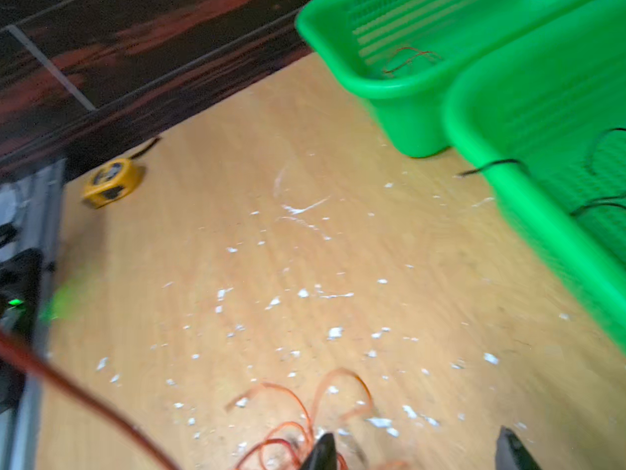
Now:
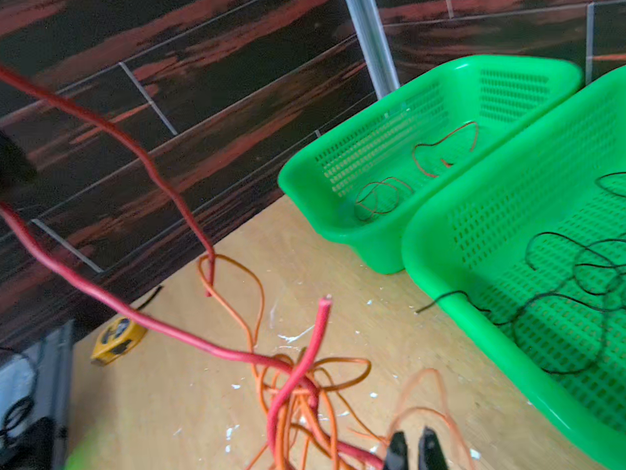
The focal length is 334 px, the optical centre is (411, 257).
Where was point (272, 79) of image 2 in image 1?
out of view
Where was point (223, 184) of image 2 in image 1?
[233, 31]
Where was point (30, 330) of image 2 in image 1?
[20, 160]
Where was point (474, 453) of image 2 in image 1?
[489, 357]
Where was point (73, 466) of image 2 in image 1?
[60, 300]
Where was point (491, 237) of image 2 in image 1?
[549, 127]
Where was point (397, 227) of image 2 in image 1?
[438, 89]
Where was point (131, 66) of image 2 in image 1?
out of view
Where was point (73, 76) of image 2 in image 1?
out of view
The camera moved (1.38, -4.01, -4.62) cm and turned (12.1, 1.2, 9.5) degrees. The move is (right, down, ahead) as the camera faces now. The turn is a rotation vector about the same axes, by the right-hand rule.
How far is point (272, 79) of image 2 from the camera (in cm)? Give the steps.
Same point in image 1: out of view, so can't triangulate
Depth ≈ 63.5 cm
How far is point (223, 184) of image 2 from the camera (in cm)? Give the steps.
Same point in image 1: (233, 31)
Lens distortion: small, but non-square pixels can throw off triangulation
Depth ≈ 64.5 cm
